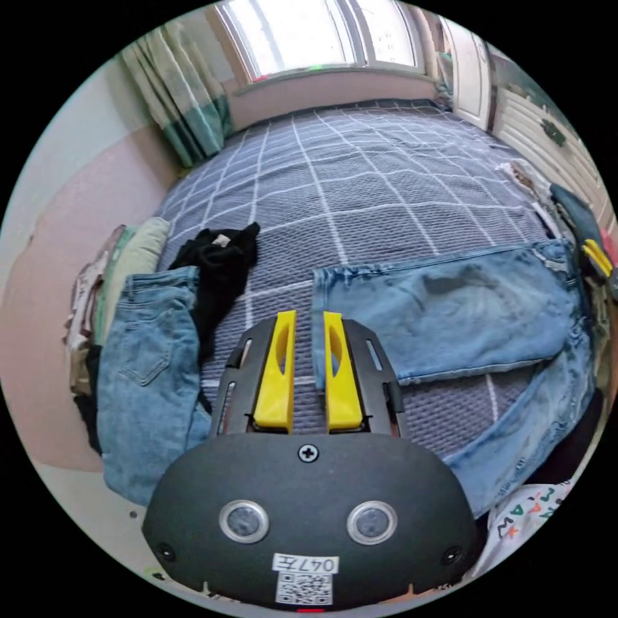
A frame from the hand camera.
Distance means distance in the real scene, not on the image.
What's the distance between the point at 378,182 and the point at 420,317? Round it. Just about 36cm.
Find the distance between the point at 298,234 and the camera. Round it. 34cm from the camera.
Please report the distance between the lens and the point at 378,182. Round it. Looks like 37cm.
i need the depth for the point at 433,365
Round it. I'd estimate 21cm.
